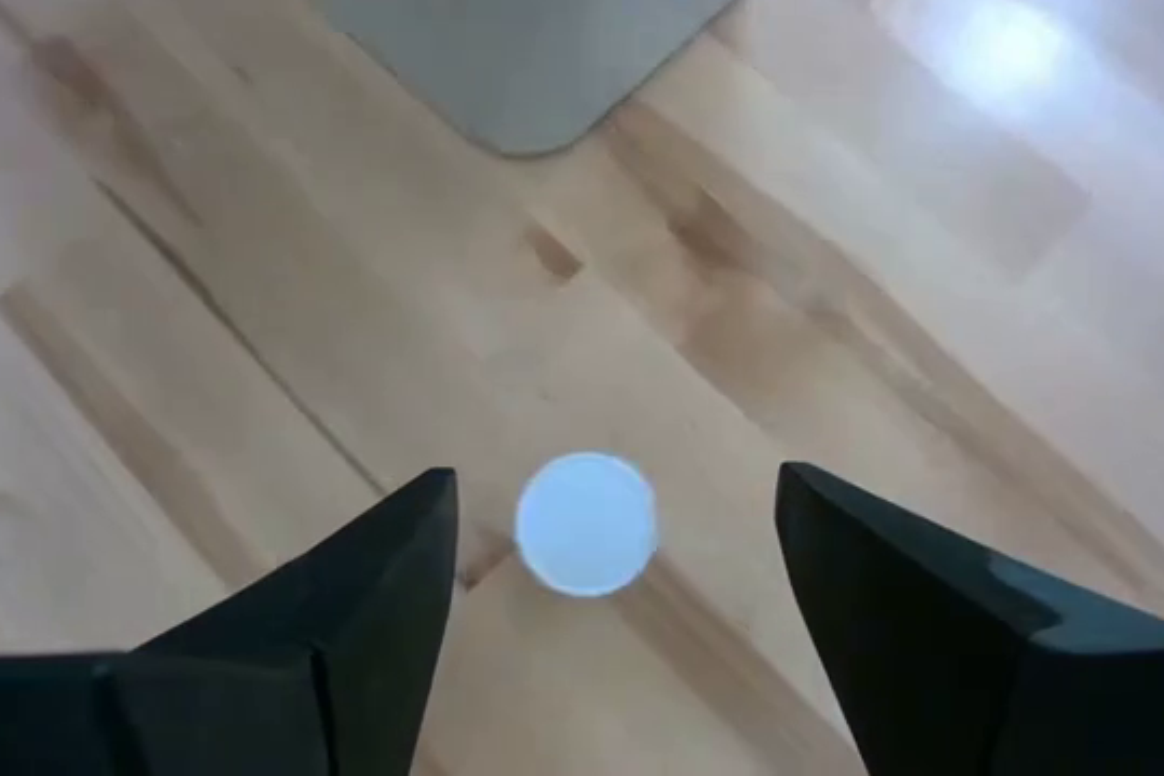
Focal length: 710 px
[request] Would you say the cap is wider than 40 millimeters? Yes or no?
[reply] No.
